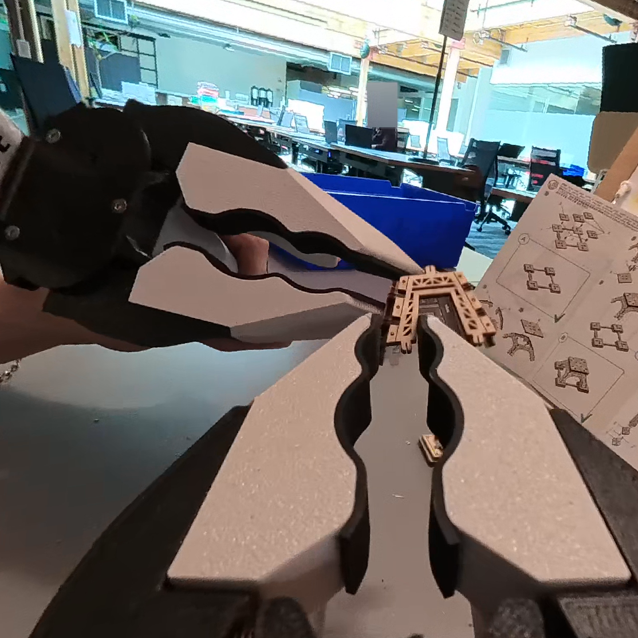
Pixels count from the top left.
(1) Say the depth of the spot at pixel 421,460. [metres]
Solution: 0.270
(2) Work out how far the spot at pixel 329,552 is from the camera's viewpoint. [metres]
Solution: 0.067
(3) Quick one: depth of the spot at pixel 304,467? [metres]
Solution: 0.080
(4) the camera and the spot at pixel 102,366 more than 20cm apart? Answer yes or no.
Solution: yes
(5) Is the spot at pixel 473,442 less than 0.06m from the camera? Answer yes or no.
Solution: no
